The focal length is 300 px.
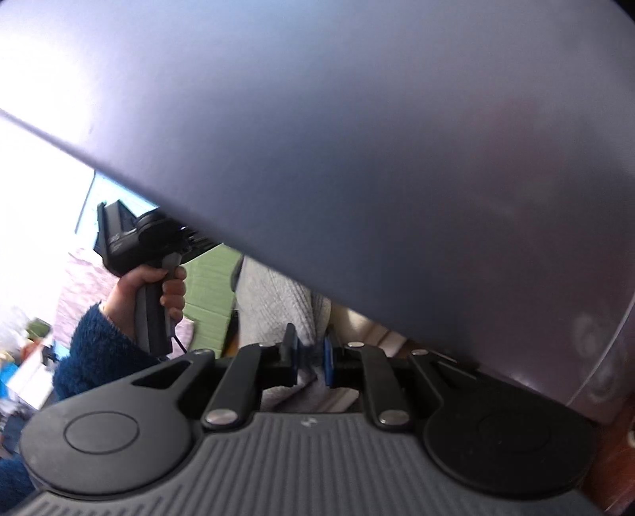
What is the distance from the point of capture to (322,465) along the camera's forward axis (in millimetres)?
43

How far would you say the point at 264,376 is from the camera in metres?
0.091

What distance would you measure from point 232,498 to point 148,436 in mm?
22

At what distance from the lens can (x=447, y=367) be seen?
7.6 centimetres

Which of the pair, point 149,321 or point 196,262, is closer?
point 149,321

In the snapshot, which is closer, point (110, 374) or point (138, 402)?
point (138, 402)

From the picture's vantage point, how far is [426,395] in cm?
6.8

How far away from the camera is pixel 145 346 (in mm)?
271

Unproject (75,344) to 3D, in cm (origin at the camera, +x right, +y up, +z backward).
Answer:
(-26.7, -9.4, -25.1)

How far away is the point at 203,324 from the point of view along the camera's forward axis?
1.940ft

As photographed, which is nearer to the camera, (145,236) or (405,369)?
(405,369)

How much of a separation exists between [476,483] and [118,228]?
355 millimetres

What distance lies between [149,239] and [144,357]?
0.405 feet

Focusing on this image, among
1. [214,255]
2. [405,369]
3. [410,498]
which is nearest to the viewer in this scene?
[410,498]

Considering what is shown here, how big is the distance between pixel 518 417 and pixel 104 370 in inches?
13.39

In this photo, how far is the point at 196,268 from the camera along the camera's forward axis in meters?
0.559

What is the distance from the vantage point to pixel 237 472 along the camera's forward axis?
40 mm

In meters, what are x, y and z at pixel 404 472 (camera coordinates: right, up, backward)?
(0.017, -0.037, -0.041)

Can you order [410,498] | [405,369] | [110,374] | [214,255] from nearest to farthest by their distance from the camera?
[410,498], [405,369], [110,374], [214,255]

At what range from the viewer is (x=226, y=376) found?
0.074 metres

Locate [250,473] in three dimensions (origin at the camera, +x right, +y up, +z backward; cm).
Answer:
(-1.0, -3.6, -4.0)

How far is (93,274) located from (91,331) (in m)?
0.386
